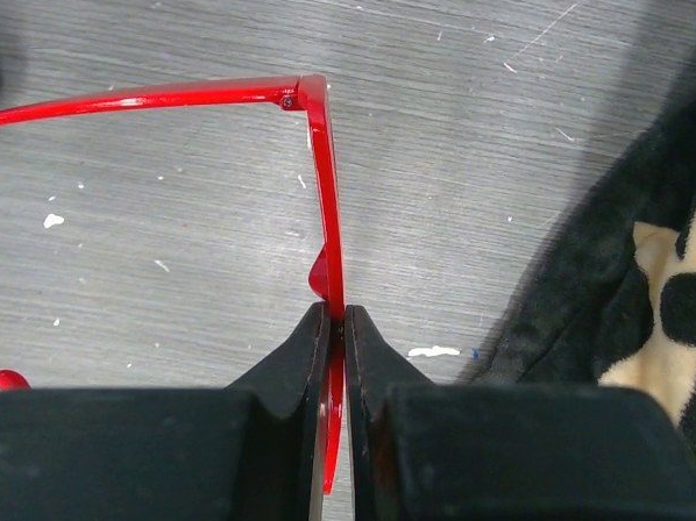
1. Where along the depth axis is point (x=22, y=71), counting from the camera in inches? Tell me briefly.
Approximately 9.1 inches.
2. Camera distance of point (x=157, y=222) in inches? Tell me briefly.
That's 10.1 inches.
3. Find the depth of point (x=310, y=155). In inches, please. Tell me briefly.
Somewhere near 9.8 inches.
